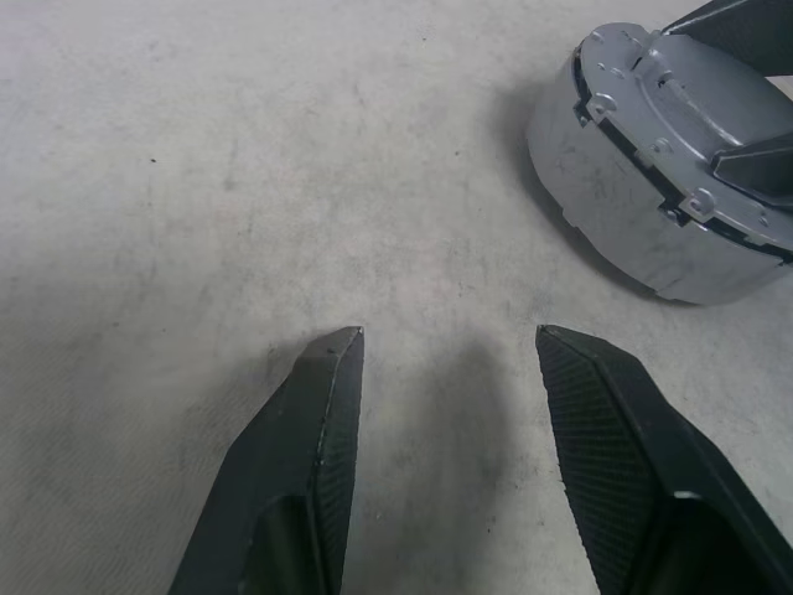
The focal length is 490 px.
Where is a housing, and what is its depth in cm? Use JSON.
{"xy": [646, 185], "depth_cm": 11.6}
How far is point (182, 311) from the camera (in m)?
0.102
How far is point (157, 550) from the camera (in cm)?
8.0
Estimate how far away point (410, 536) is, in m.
0.090
